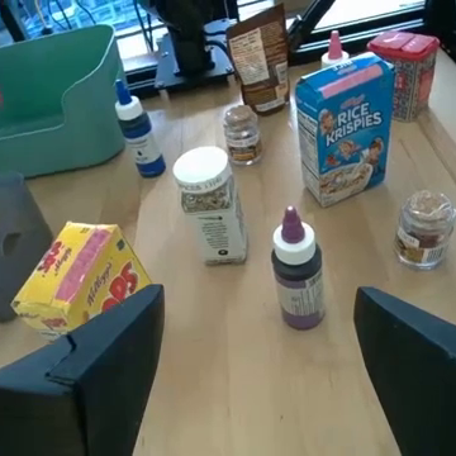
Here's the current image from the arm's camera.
Q: Which side border of the image, right or left, has more space between it and the red box at column 407, row 48? Format: JSON
A: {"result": "left"}
Q: Should a person facing the camera turn left to look at the red box at column 407, row 48? Format: JSON
A: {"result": "yes"}
Q: Suppose a pointer is wrongly resting on the white-capped jar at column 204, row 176 instead of the purple-capped bottle at column 297, row 251. To fix it, should it slide left or right in the picture? Format: JSON
A: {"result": "right"}
Q: Which way should the yellow box at column 88, row 272 be pushed to move it toward the middle of the photo, right or left? Format: JSON
A: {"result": "right"}
Q: From the camera's view, which of right or left makes the statement 'the purple-capped bottle at column 297, row 251 lies to the ___ of the white-capped jar' true? Format: JSON
A: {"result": "right"}
